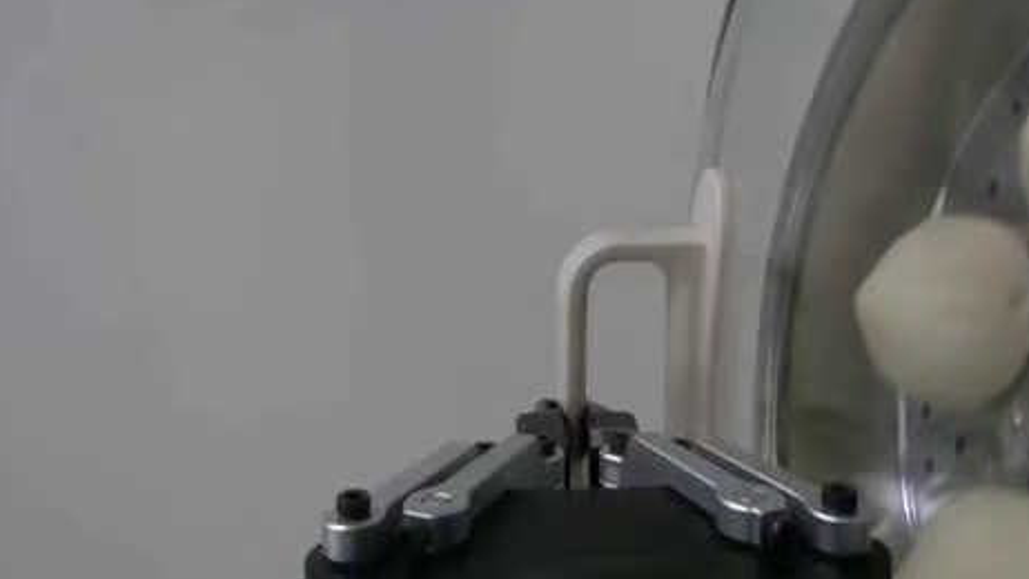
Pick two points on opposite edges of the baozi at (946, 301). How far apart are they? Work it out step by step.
Physical size ≈ 7.6 cm
Edge pixels: (946, 214), (946, 408)
Size in pixels = 408 - 214 = 194 px
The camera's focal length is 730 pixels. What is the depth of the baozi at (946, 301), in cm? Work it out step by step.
Distance from the camera = focal length * physical size / size in pixels = 730 * 7.6 / 194 = 28.6 cm
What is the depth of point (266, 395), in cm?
57.2
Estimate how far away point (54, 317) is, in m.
0.570
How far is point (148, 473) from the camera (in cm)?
58.1
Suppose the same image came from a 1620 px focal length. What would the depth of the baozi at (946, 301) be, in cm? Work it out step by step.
Distance from the camera = focal length * physical size / size in pixels = 1620 * 7.6 / 194 = 63.5 cm
